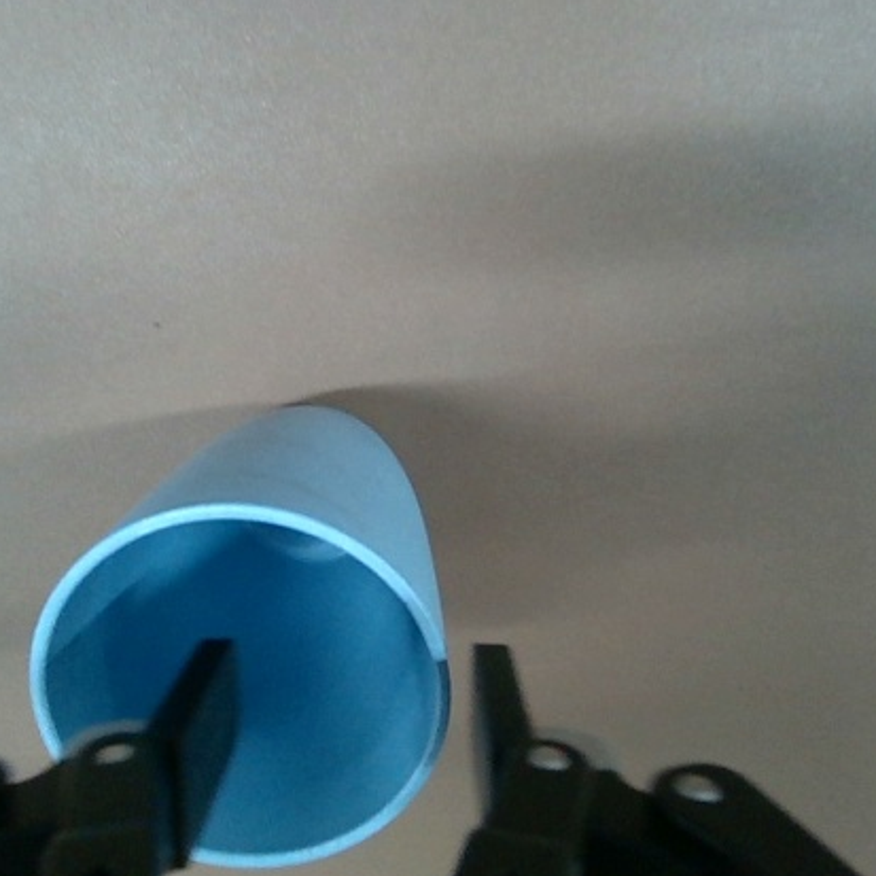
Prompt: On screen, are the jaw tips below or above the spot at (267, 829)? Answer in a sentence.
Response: The jaw tips appear above the spot at (267, 829) in the photo.

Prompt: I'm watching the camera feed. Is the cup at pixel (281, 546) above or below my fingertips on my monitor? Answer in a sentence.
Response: In the picture, the cup at pixel (281, 546) is above the fingertips.

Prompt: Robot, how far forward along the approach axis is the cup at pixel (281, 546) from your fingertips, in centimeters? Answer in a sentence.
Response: Along the tool axis, the cup at pixel (281, 546) sits beyond the tool tip by 9.5 cm.

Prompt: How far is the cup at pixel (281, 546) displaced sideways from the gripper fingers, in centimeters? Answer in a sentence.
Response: The lateral offset of the cup at pixel (281, 546) from the gripper fingertips is 2.8 cm to the left.

